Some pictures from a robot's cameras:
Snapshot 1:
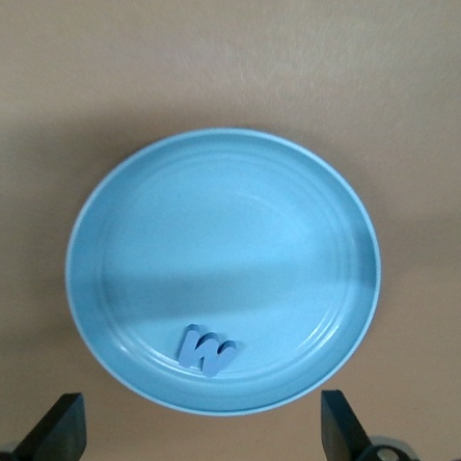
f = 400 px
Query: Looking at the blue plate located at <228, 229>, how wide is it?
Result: 19.6 centimetres
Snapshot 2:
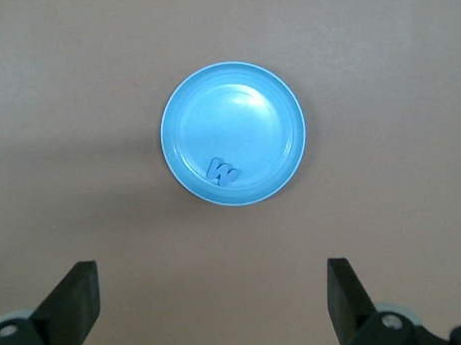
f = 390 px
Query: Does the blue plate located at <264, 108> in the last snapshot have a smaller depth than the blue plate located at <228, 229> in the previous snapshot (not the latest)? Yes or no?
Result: No
